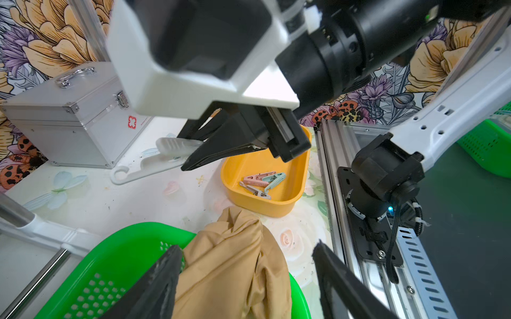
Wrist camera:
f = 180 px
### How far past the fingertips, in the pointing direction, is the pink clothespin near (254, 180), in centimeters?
27.5

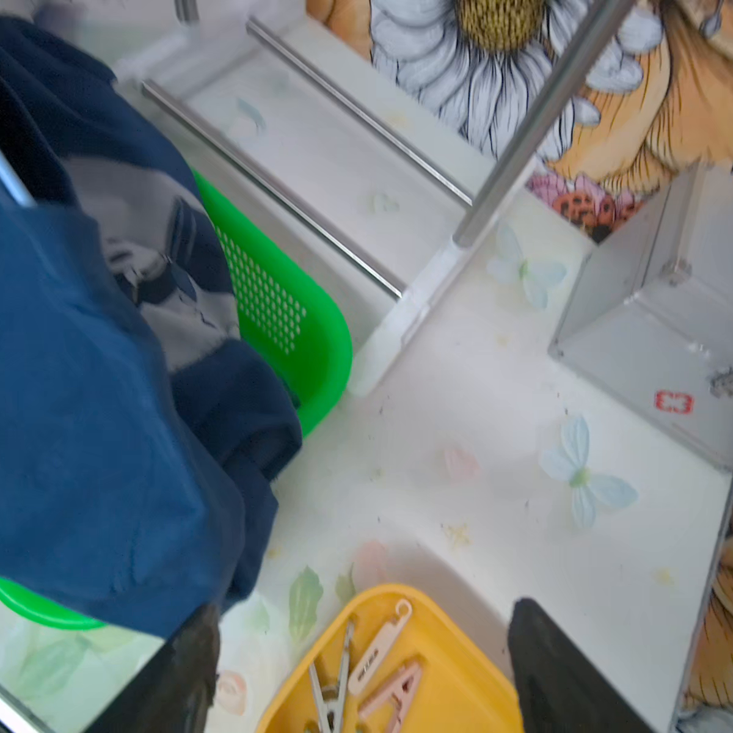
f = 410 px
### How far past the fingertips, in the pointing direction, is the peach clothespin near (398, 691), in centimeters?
12.7

